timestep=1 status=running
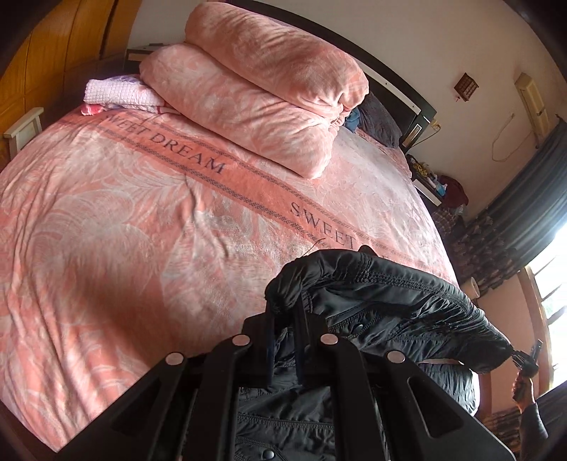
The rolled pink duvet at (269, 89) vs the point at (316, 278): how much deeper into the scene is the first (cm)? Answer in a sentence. My estimate is 31.9 cm.
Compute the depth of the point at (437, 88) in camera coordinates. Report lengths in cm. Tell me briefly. 116.3 cm, roughly.
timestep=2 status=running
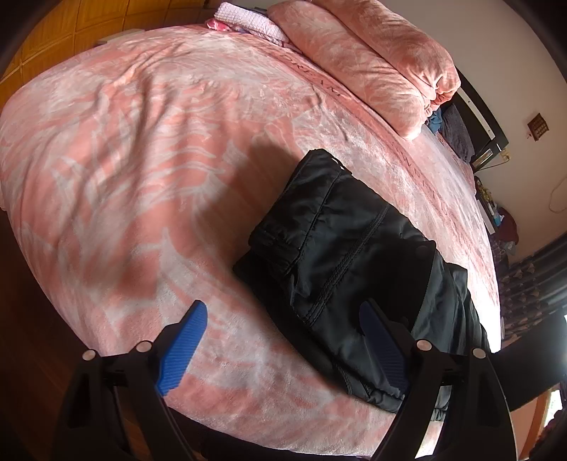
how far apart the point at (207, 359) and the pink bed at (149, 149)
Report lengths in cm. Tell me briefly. roughly 18.9 cm
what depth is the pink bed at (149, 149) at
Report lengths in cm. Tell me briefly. Approximately 16.6 cm.
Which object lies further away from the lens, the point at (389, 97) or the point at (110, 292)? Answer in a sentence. That would be the point at (389, 97).
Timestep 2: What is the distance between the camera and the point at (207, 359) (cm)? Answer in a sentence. That's 12.6 cm.
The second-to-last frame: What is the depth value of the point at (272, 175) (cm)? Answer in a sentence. That's 52.4 cm.
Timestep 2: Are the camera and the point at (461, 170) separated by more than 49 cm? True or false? True
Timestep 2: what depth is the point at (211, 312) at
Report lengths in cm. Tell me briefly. 14.2 cm, roughly.
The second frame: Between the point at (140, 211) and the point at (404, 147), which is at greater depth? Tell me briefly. The point at (404, 147), I'd say.
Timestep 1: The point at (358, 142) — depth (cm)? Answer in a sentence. It's about 112.9 cm away.
